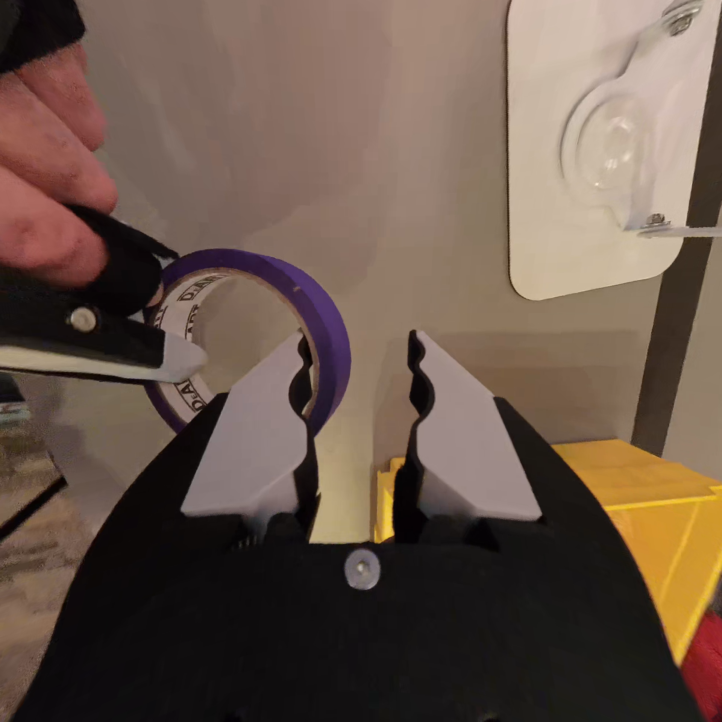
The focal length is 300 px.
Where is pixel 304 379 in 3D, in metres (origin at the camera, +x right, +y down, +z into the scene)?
(-0.019, 0.006, 0.104)

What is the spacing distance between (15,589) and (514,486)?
179.5 cm

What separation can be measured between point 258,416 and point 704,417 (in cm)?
50.4

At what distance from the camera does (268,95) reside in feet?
0.679

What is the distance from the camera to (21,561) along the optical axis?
1047 millimetres

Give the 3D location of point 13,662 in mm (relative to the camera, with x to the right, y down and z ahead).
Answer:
(-1342, 1162, 1169)

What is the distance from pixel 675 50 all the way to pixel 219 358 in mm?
426

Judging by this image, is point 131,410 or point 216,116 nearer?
point 216,116

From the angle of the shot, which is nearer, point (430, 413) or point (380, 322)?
point (430, 413)

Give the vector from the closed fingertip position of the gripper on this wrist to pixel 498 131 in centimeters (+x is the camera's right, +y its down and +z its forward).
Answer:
(10.5, -16.2, 8.1)

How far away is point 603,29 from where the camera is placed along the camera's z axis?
0.219m

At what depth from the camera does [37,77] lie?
0.078 metres

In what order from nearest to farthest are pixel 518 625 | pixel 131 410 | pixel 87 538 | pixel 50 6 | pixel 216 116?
pixel 518 625 < pixel 50 6 < pixel 216 116 < pixel 131 410 < pixel 87 538

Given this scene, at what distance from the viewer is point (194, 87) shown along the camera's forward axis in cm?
20.0

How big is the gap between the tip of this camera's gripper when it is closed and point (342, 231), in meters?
0.124

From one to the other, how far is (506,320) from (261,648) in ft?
0.961

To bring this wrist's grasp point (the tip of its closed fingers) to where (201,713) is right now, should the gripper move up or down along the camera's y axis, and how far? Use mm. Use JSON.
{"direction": "down", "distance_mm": 57}

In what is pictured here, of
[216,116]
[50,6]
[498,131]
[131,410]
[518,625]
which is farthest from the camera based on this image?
[131,410]

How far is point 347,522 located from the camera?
324 millimetres

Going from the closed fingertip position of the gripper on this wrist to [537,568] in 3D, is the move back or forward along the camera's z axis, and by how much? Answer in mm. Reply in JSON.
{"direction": "back", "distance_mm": 99}

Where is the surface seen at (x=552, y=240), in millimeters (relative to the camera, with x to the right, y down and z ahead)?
(165, -104, 261)

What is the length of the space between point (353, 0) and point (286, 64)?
5.8 cm

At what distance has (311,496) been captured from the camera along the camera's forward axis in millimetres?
78

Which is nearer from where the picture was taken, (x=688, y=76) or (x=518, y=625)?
(x=518, y=625)

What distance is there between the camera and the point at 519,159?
23.8 centimetres

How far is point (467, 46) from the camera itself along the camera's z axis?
0.703 feet

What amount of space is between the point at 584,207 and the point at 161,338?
324mm
